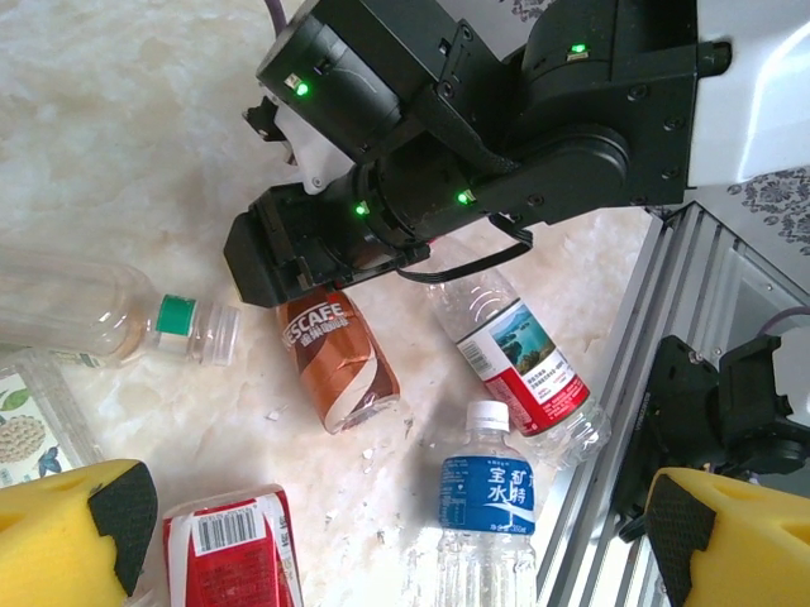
Q: To check whether a tray fits between them, you run a ruler from the brown bottle near x=336, y=361 toward the blue-labelled bottle near x=487, y=500. Which way in the picture does it point, right or left? Answer in JSON.
A: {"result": "right"}
Q: If a bug swapped left and right in a detector, which object would it wrongly call the right one, the brown bottle near x=336, y=361 or the blue-labelled bottle near x=487, y=500? Answer in JSON.
A: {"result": "the brown bottle"}
